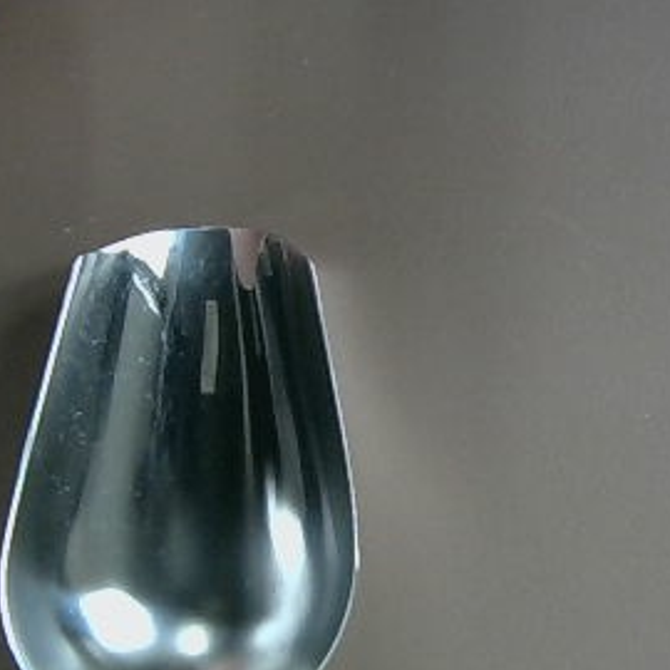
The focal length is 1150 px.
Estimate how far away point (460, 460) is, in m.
0.348
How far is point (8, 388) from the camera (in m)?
0.352
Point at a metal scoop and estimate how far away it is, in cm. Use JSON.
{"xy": [179, 529], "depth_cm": 33.2}
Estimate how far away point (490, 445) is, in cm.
34.7
